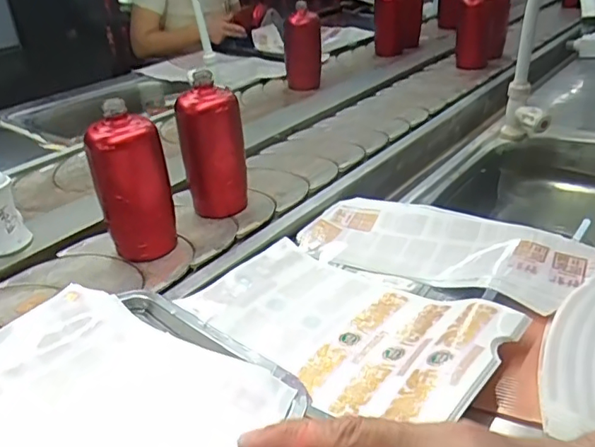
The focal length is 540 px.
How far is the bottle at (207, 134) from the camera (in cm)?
75.1
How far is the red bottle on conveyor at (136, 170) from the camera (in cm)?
65.0
